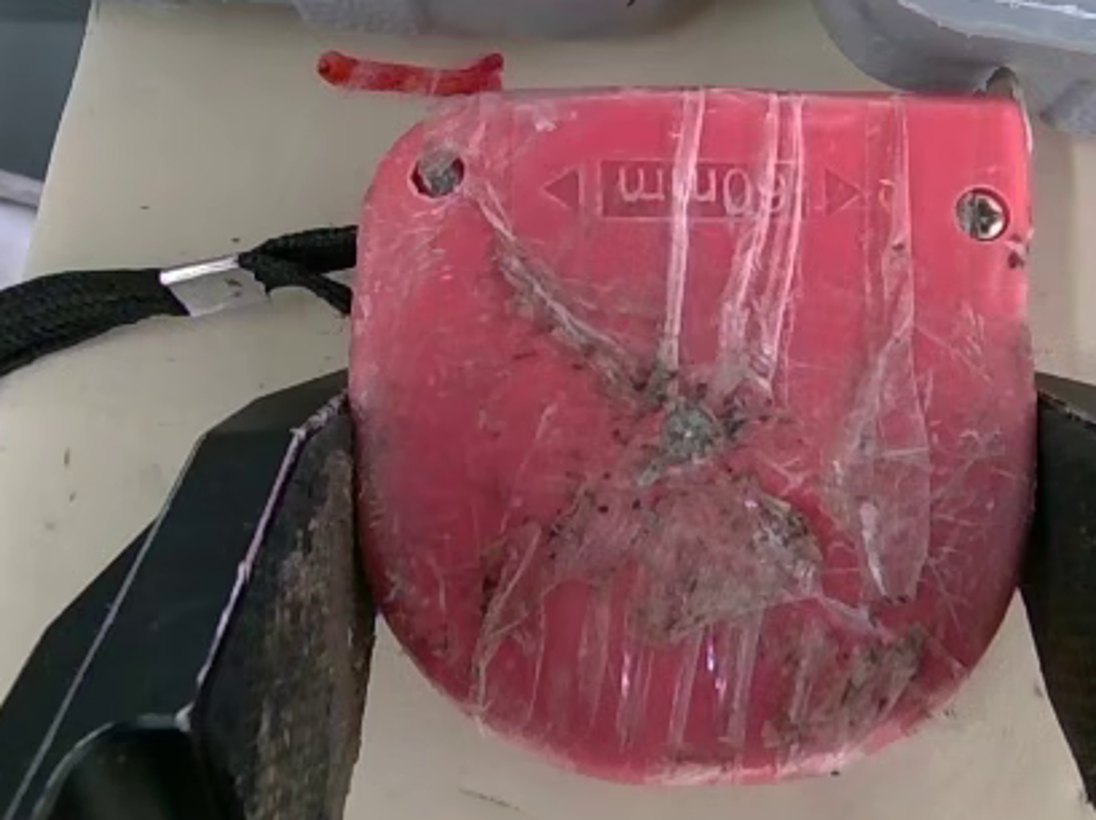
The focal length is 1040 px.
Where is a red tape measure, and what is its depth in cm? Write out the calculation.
Location: (695, 419)
Opposite edges: (692, 89), (692, 778)
Size in the image = 778 − 89 = 689 px
True size ≈ 5.8 cm
Depth = focal length × true size / size in the image = 1040 × 5.8 / 689 = 8.8 cm
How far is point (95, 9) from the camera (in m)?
0.115
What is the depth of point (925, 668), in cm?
8.4
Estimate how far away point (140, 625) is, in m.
0.062
